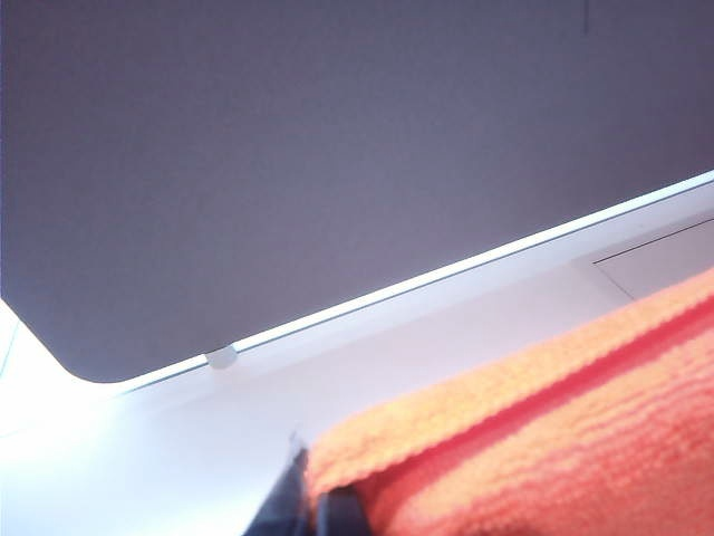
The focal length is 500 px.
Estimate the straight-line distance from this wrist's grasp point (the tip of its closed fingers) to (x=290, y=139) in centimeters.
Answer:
25.6

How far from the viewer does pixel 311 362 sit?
0.404m

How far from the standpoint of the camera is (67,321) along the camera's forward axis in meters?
0.348

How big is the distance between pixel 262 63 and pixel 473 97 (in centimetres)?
14.0

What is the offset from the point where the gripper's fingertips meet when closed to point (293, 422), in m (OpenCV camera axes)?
(-0.043, 0.072, 0.269)

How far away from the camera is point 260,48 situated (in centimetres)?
28.2

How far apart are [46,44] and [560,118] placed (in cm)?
32.4

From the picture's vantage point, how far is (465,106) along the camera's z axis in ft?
1.121

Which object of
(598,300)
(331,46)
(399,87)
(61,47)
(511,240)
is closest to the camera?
(61,47)

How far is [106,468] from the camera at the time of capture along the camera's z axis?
1.199 feet

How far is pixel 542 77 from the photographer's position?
0.346 m

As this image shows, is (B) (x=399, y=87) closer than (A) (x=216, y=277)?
Yes

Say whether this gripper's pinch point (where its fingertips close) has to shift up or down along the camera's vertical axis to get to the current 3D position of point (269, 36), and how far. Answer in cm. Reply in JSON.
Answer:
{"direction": "up", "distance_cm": 16.6}

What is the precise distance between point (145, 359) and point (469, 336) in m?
0.250

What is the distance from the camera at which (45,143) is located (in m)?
0.278

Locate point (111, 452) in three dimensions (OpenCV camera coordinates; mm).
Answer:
(-188, 135, 375)

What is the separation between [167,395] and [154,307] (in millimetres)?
86

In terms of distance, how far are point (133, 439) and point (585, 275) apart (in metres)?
0.376

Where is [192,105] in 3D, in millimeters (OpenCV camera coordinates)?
(-99, -93, 289)

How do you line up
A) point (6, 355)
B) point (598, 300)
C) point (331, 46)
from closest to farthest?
1. point (331, 46)
2. point (598, 300)
3. point (6, 355)

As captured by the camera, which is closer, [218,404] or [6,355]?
[218,404]

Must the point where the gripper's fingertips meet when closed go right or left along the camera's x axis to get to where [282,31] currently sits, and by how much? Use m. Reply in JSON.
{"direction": "left", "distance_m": 0.037}

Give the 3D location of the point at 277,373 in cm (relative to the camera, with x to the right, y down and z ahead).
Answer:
(-7.1, 8.3, 40.3)

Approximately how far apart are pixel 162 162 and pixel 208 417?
0.632 ft

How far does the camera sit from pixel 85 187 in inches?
11.74

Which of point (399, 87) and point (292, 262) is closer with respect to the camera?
point (399, 87)

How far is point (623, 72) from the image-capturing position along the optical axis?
1.193 feet
